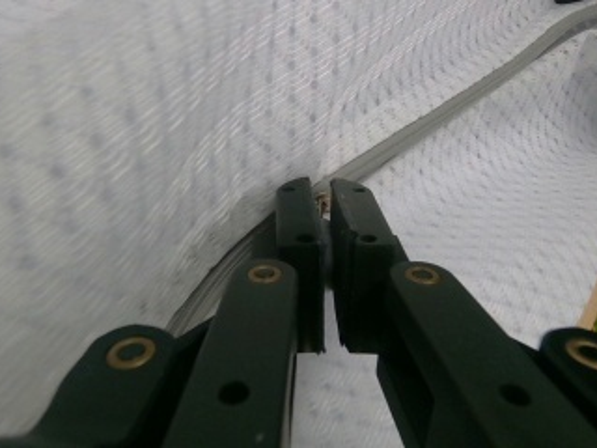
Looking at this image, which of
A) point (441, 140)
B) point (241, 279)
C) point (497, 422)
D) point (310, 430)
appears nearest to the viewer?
point (497, 422)

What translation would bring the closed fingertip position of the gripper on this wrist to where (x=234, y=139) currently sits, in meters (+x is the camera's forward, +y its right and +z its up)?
(0.012, -0.022, 0.020)

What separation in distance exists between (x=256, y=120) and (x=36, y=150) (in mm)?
59

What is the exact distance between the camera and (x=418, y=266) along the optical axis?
0.255 ft

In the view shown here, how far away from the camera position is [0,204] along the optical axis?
0.084 meters

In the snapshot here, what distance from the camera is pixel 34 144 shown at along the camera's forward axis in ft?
0.294

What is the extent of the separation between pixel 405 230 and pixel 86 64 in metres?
0.103

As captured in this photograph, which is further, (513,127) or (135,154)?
(513,127)

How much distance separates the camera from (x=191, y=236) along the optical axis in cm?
9.8

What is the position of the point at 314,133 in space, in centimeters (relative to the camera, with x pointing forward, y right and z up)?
(12.4, 0.5, 2.8)

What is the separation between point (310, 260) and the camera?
0.085m

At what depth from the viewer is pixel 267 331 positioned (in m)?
0.062

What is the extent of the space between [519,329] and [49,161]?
0.505ft

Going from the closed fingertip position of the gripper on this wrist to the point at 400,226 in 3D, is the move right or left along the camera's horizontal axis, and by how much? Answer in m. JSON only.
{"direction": "right", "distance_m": 0.030}

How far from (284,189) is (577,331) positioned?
2.77 inches

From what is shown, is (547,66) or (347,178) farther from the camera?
(547,66)

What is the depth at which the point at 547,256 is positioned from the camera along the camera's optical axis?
0.162m

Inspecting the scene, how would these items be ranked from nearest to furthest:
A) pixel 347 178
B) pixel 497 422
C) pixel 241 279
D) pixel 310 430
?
pixel 497 422 < pixel 241 279 < pixel 310 430 < pixel 347 178

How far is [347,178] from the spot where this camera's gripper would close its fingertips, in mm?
25

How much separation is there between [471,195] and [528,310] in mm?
48

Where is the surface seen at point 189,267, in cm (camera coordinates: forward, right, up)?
(9.7, -2.6, -1.0)

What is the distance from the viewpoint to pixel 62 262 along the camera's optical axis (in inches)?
3.46

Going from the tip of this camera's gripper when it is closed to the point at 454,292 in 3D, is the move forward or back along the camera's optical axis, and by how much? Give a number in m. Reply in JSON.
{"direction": "back", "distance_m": 0.037}

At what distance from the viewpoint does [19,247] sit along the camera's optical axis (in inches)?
3.30

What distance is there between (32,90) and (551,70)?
20.0 centimetres

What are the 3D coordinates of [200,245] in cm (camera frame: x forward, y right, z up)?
(9.9, -2.4, -0.5)

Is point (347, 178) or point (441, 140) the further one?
point (441, 140)
